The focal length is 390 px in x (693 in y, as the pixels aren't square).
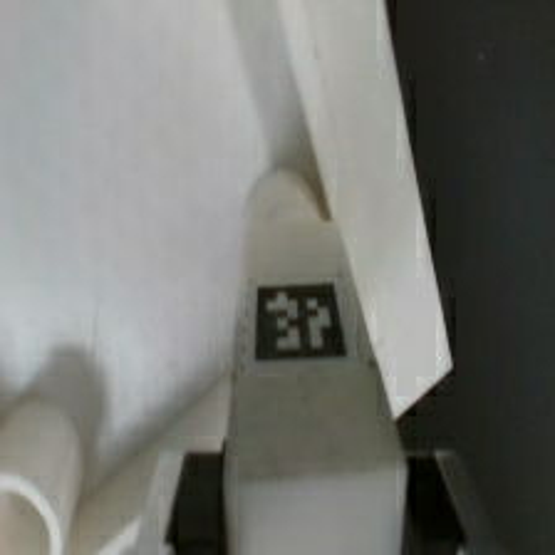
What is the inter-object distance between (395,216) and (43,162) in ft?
0.415

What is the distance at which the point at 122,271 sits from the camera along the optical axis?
0.156 meters

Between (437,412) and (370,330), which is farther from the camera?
(437,412)

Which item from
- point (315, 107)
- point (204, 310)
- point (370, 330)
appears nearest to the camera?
point (315, 107)

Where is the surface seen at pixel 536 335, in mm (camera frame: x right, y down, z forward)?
(119, 17, 184)

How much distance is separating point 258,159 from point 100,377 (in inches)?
3.34

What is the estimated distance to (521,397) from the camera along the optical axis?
19.1 cm

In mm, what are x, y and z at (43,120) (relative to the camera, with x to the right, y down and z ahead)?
(-85, -31, 140)

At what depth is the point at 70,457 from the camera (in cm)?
16.4

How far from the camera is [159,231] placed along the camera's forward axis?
0.503ft

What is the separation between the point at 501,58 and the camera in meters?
0.153

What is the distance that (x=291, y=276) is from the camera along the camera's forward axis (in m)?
0.097

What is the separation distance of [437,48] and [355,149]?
4.9 cm

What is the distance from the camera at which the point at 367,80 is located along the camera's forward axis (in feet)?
0.398

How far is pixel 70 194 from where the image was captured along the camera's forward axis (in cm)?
14.7

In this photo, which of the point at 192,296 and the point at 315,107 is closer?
the point at 315,107

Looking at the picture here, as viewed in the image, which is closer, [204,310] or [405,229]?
[405,229]

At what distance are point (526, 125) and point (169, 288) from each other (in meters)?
0.150

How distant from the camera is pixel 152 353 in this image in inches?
6.49

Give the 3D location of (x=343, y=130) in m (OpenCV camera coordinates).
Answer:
(0.020, -0.026, 0.125)

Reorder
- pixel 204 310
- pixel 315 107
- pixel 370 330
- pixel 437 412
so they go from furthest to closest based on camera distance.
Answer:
pixel 437 412 → pixel 204 310 → pixel 370 330 → pixel 315 107

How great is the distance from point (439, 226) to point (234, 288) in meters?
0.088
